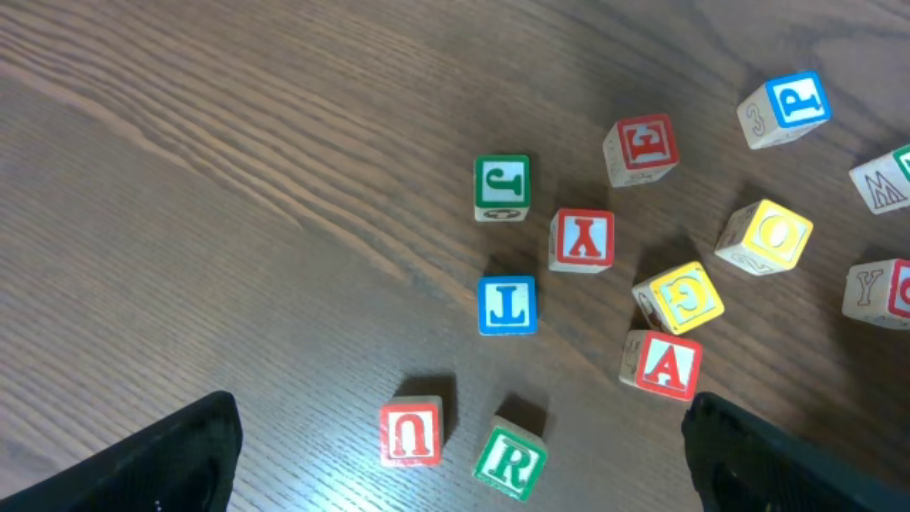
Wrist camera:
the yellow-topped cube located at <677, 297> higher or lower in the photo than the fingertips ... higher
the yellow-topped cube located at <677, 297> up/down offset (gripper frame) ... 5 cm down
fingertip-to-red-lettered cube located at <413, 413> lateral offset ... 2 cm to the left
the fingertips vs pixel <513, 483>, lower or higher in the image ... higher
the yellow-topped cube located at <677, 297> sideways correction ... 11 cm to the right
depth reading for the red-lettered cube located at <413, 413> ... 24 cm
